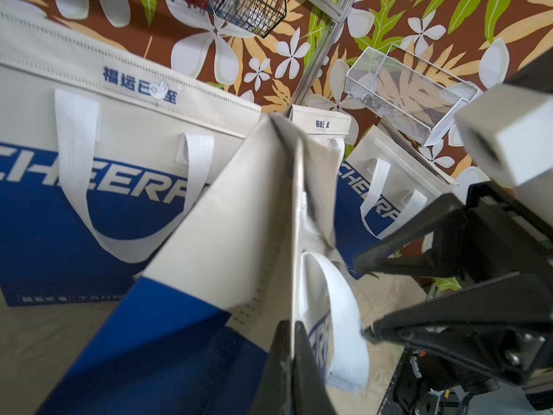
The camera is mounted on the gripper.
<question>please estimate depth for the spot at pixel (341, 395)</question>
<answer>357 millimetres</answer>
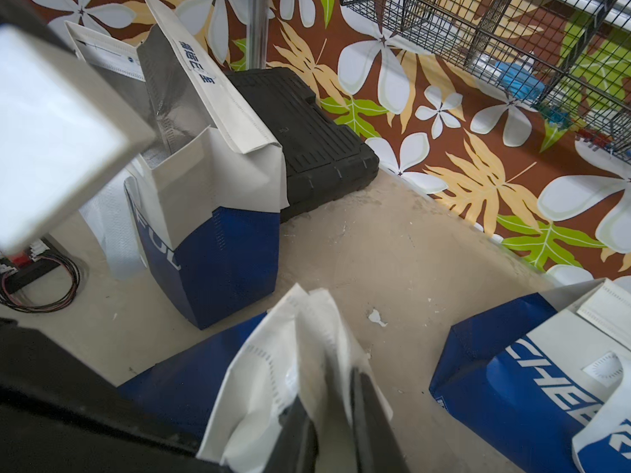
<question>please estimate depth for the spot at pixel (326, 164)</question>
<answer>519 millimetres</answer>
